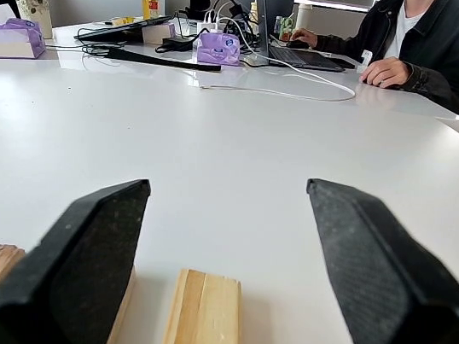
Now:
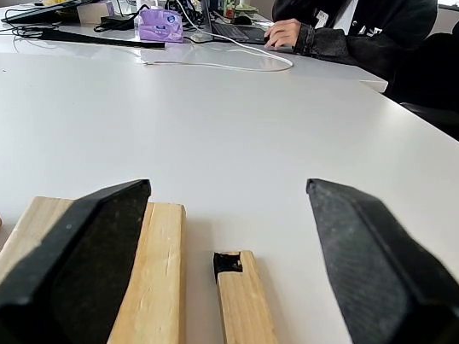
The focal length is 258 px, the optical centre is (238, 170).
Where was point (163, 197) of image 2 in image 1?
[209, 250]
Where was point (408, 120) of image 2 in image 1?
out of view
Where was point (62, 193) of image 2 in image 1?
hidden
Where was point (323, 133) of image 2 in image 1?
[394, 180]
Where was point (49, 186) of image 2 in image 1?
hidden
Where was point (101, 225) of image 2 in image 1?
on the gripper
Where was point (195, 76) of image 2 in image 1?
[249, 102]
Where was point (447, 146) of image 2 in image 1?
out of view
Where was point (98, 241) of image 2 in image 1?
on the gripper
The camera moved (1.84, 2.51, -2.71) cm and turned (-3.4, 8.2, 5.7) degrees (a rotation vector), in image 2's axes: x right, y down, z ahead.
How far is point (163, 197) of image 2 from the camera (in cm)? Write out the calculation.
Match in image 1: (209, 250)
Lens distortion: small
Corrected for the turn = (209, 250) rotated by (3.4, -8.2, -5.7) degrees = (179, 240)
Shift in y = 240 − 197 = 43 px
Pixels from centre = 240 − 170 = 70 px
Depth = (focal length × move down − pixels from centre × move ahead) / shift = (258 × 2.51 − 70 × (-2.71)) / 43 = (647.58 − (-189.7)) / 43 = 837.28 / 43 = 19.5 cm
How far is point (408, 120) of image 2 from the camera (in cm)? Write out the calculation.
Match in image 1: out of view, so can't triangulate
Estimated depth ≈ 40.2 cm
